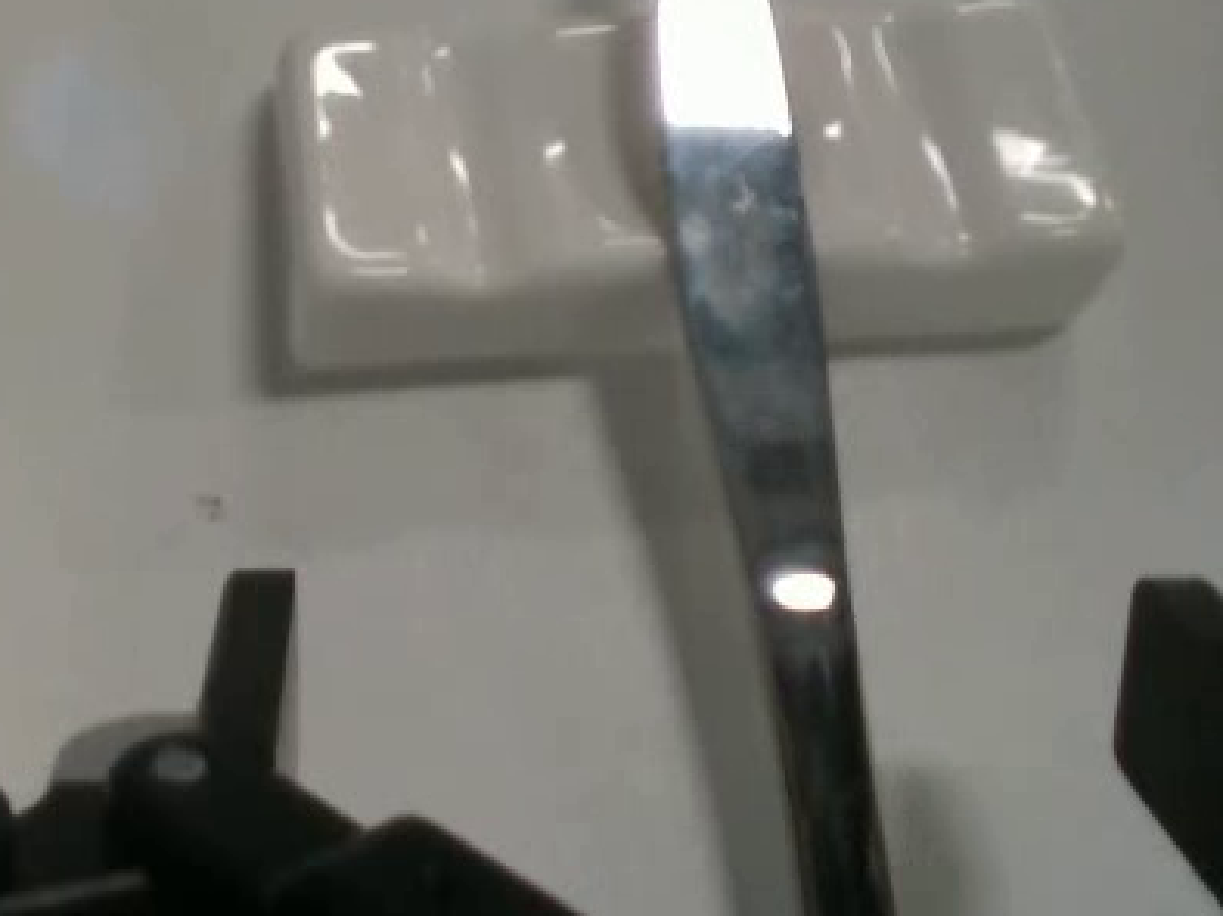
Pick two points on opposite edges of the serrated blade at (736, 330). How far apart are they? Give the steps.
True span ≈ 1.5 cm
Edges: (687, 338), (822, 317)
Span in the image = √((822 - 687)² + (338 - 317)²) = 137 px
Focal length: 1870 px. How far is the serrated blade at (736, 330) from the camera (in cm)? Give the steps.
Depth = focal length × true span / span in the image = 1870 × 1.5 / 137 = 20.5 cm
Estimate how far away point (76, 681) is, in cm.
21.1
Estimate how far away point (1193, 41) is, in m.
0.254
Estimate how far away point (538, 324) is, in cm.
22.1
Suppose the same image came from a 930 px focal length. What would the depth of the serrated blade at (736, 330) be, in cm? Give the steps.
Depth = focal length × true span / span in the image = 930 × 1.5 / 137 = 10.2 cm
